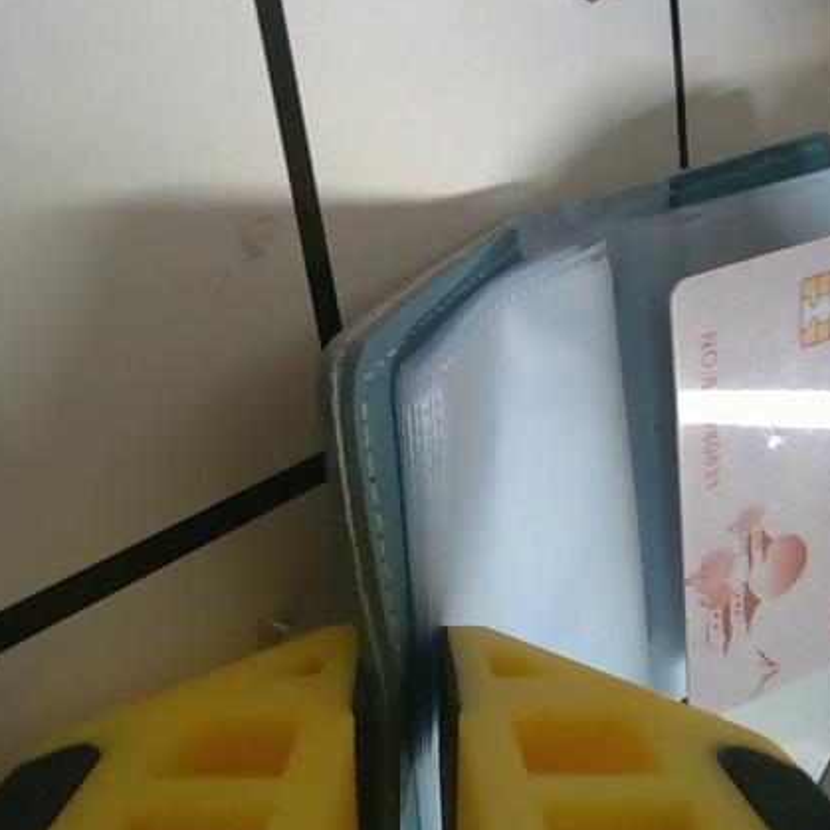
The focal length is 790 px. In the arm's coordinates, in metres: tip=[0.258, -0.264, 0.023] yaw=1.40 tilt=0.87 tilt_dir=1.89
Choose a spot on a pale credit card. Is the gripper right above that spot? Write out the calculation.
Pale credit card: pixel (811, 347)
Where the gripper would land: (408, 662)
Gap right in the image ~ 0.068 m
Gap up in the image ~ 0.035 m
Image right, in the arm's axes = (cos(yaw), sin(yaw)) = (cos(1.40), sin(1.40)) = (0.170, 0.985)
Image up, in the arm's axes = (-sin(yaw), cos(yaw)) = (-0.985, 0.170)
Move = gap right * image right + gap up * image up = 0.068 * (0.170, 0.985) + 0.035 * (-0.985, 0.170) = (-0.023, 0.073) m
Goal = tip + move = (0.258, -0.264) + (-0.023, 0.073) = (0.235, -0.191) m
Distance to move = sqrt((-0.023)**2 + 0.073**2) = 0.077 m
Lined up (within 0.02 m)? 0.077 >= 0.02, so no
